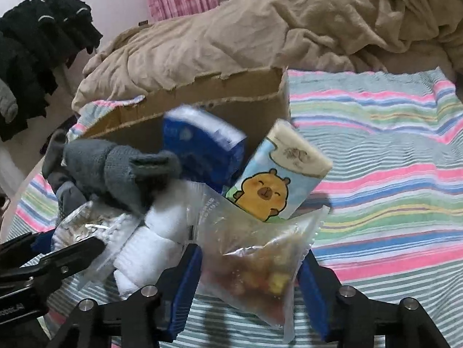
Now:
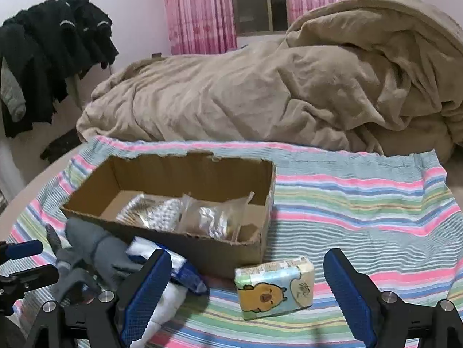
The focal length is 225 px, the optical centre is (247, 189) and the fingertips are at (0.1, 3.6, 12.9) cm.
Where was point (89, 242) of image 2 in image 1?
[96, 156]
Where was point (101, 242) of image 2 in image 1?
[110, 152]
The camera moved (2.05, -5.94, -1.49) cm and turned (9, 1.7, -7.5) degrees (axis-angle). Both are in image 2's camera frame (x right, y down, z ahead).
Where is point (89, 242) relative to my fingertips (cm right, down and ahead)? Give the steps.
In image 1: (96, 156)
Lens distortion: too large to triangulate
Estimated depth: about 16.1 cm
Right of the camera: about -14.1 cm
Down from the camera: about 4.7 cm
From the fingertips = (right, down, depth) - fingertips = (-14.1, 4.7, 16.1) - (0.1, 3.6, 12.9) = (-14.2, 1.1, 3.2) cm
Is that point where the fingertips would close? no
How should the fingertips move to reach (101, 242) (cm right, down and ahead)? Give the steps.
In image 1: (110, 152)
Lens distortion: too large to triangulate
Estimated depth: about 16.3 cm
Right of the camera: about -12.8 cm
Down from the camera: about 4.6 cm
From the fingertips = (right, down, depth) - fingertips = (-12.8, 4.6, 16.3) - (0.1, 3.6, 12.9) = (-12.9, 1.0, 3.4) cm
Is that point where the fingertips would close? no
